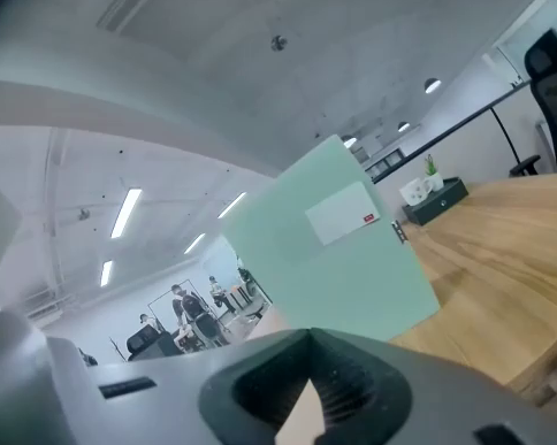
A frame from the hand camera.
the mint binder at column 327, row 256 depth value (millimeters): 236
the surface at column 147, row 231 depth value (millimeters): 4138
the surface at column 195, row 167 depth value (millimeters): 3872
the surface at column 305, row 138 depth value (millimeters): 4384
